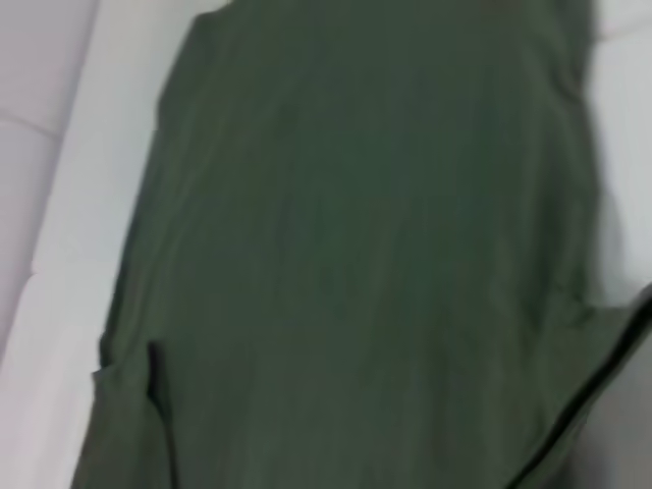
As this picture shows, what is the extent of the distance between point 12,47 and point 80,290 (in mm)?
437

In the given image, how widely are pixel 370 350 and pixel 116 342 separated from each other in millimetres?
330

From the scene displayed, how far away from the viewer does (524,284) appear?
0.318m

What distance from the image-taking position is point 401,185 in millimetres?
408

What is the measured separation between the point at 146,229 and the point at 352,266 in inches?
12.38

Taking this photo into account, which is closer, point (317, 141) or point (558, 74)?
point (558, 74)

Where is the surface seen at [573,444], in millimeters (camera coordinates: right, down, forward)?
(108, 89, 280)

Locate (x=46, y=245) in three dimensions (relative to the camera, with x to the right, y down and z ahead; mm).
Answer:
(-390, -2, 850)

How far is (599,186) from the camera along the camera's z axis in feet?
1.029

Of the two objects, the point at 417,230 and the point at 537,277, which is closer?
the point at 537,277

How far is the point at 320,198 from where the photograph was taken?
1.521 ft

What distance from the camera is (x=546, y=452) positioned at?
288 mm

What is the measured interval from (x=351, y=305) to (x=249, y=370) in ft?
0.344

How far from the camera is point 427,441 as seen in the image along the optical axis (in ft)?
1.090

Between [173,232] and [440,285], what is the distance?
331 millimetres

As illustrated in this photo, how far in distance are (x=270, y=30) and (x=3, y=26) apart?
1.751 feet

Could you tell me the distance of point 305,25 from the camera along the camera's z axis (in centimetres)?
55.7

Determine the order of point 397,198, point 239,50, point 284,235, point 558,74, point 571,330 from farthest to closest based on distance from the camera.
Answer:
1. point 239,50
2. point 284,235
3. point 397,198
4. point 558,74
5. point 571,330

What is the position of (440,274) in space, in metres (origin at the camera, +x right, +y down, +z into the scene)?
(0.064, 0.016, 0.362)

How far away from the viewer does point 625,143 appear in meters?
0.313

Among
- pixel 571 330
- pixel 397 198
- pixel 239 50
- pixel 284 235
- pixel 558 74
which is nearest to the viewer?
pixel 571 330

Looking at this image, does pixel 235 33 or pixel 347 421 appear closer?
pixel 347 421

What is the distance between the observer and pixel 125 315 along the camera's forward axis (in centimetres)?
61.8
